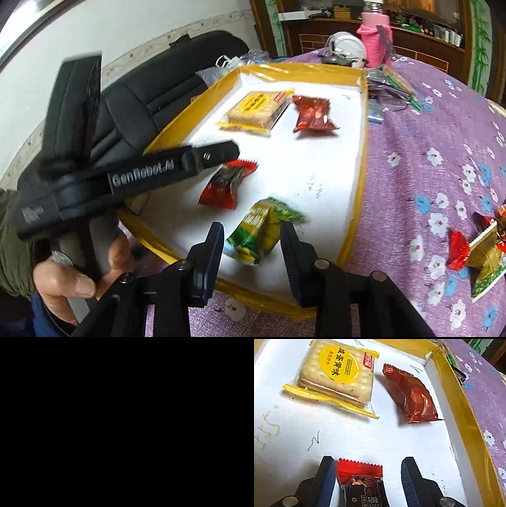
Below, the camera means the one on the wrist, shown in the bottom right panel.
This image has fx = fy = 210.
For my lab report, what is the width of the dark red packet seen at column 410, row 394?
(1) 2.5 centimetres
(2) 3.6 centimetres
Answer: (2) 3.6 centimetres
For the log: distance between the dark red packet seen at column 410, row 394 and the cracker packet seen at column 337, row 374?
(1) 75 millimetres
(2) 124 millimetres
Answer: (1) 75 millimetres
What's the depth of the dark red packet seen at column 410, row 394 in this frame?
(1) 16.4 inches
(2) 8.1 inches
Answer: (2) 8.1 inches
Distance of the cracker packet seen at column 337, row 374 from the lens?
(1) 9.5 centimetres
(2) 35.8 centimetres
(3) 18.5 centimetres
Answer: (3) 18.5 centimetres
